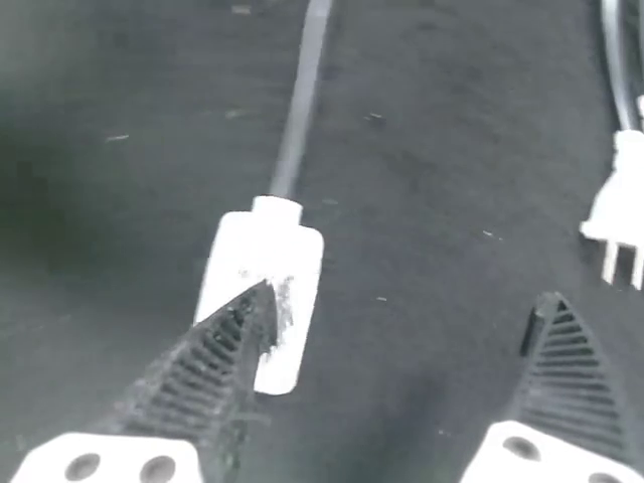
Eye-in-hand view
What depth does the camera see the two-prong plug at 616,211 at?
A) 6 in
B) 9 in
A
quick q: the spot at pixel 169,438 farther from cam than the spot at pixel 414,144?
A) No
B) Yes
A
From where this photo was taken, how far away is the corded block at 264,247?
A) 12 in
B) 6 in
B
